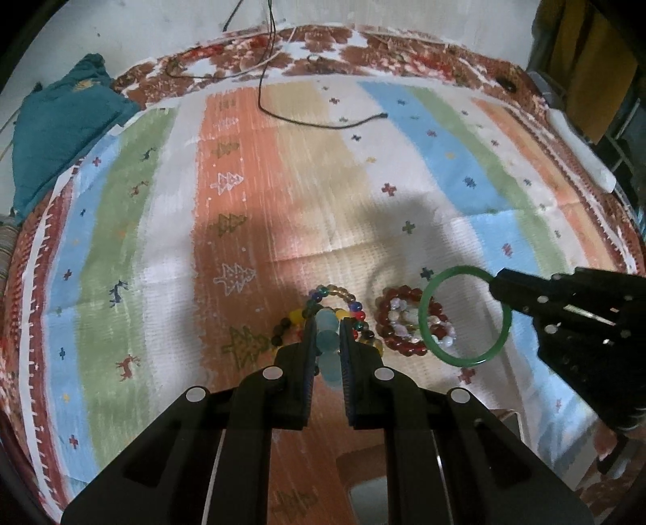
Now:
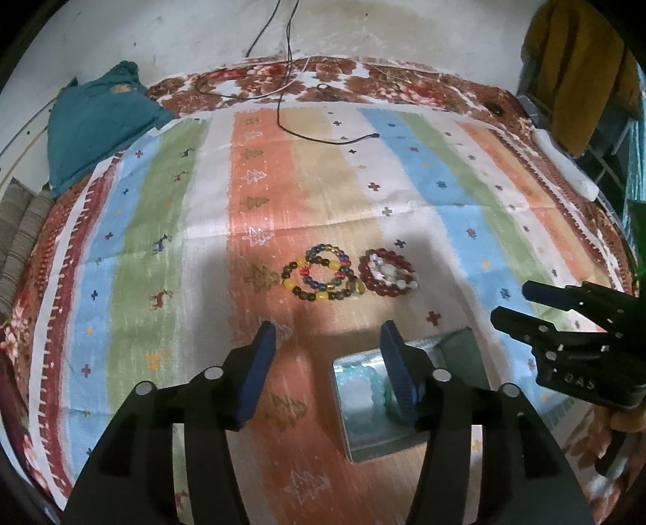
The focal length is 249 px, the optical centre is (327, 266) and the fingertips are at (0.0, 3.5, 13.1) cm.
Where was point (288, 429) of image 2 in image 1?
[298, 518]
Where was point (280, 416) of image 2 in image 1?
[288, 508]
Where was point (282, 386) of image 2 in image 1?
[288, 482]
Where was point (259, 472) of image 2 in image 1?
out of view
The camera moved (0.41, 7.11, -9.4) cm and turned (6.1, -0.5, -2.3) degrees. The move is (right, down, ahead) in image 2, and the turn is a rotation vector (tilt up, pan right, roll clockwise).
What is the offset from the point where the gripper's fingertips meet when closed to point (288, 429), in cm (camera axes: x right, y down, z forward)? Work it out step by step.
In image 1: (298, 518)
Lens distortion: too large to triangulate
Depth ≈ 19.6 cm
Right of the camera ≈ -3.6 cm
Down from the camera ≈ 15.3 cm
From the fingertips = (right, down, depth) - fingertips = (-3.6, 15.3, 19.6) - (0.0, 3.5, 13.1) = (-3.6, 11.8, 6.5) cm
Between the fingers? no
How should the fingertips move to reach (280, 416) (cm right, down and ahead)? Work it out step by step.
In image 1: (288, 508)
Lens distortion: too large to triangulate
Depth ≈ 20.2 cm
Right of the camera ≈ -4.4 cm
Down from the camera ≈ 14.2 cm
From the fingertips = (right, down, depth) - fingertips = (-4.4, 14.2, 20.2) - (0.0, 3.5, 13.1) = (-4.4, 10.7, 7.1) cm
Between the fingers? no
